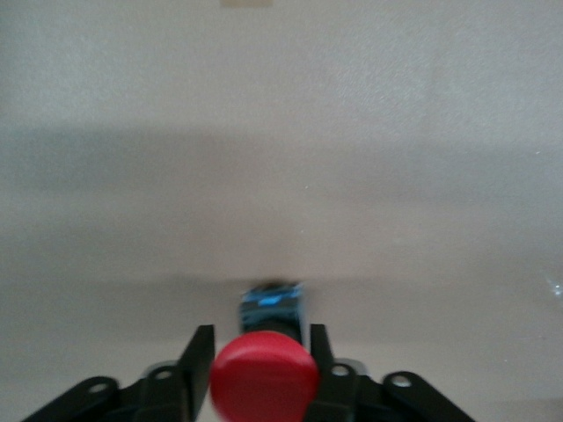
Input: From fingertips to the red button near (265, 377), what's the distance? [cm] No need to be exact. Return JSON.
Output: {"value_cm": 4}
